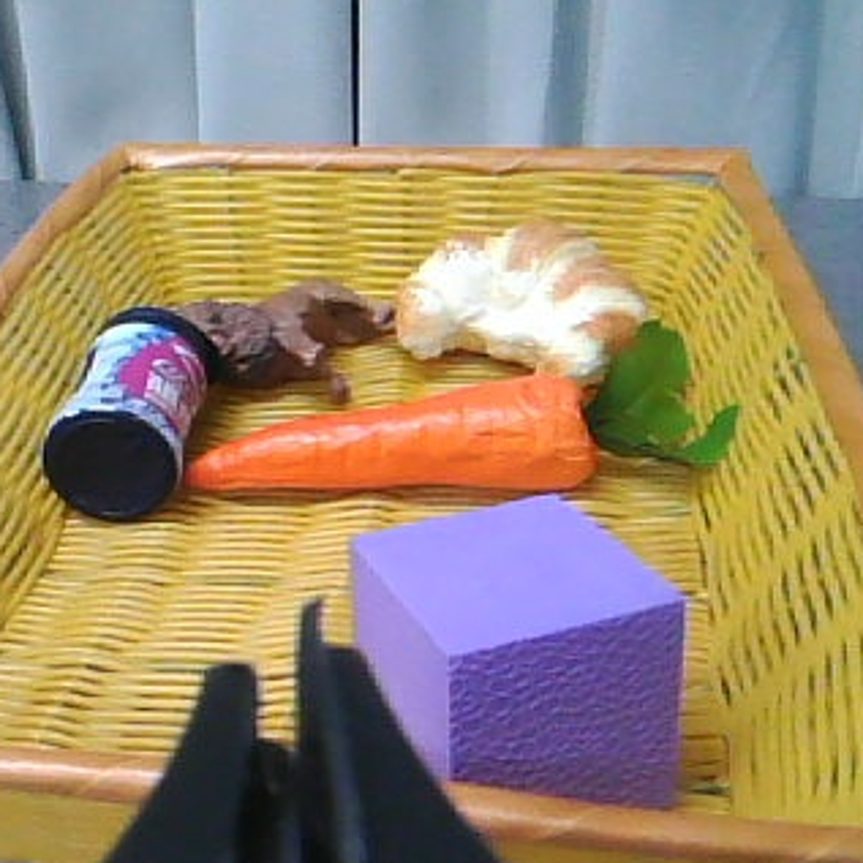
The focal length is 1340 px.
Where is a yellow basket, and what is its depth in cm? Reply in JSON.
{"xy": [88, 777], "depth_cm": 26.9}
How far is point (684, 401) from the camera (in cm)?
49.8
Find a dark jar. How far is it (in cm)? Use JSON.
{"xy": [129, 415], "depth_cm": 43.9}
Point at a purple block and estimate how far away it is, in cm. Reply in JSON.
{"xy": [521, 660], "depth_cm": 29.2}
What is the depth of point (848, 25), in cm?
66.6
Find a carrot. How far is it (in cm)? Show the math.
Location: (393, 439)
Opposite edges: (245, 434), (586, 431)
Apparent size = √((586 - 245)² + (434 - 431)²) = 341 px
True size ≈ 11.6 cm
Depth = focal length × true size / apparent size = 1340 × 11.6 / 341 = 45.6 cm
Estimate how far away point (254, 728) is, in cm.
10.0
